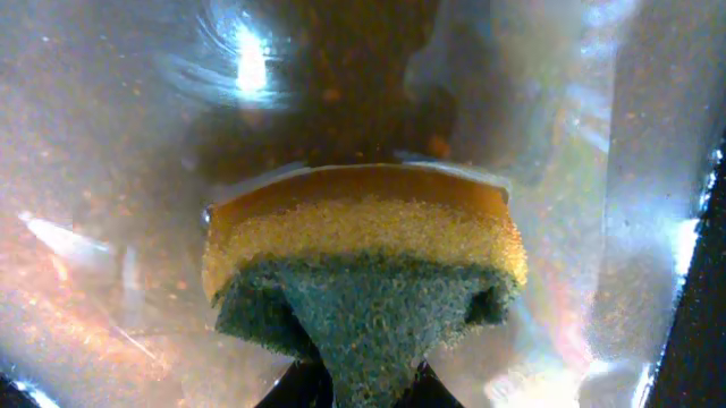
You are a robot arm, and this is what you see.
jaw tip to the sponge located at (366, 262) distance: 42 millimeters
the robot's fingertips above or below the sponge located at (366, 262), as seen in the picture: below
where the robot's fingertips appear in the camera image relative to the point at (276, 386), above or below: above
